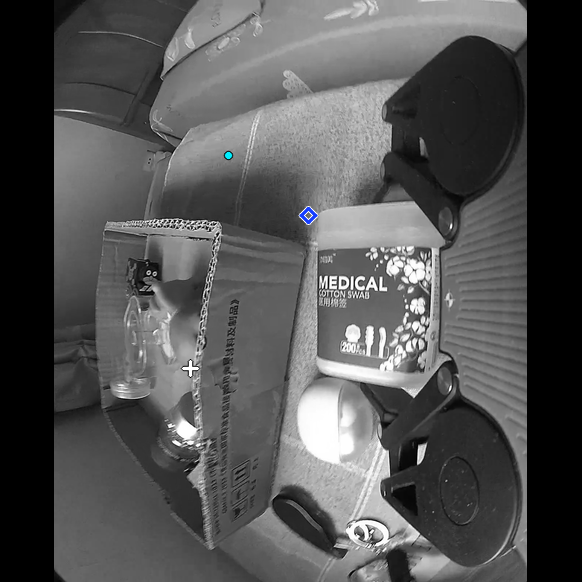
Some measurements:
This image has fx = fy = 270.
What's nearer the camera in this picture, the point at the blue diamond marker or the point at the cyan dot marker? The point at the blue diamond marker.
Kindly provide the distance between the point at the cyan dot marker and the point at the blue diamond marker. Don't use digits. Twelve centimetres.
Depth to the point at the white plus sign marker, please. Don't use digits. Seventeen centimetres.
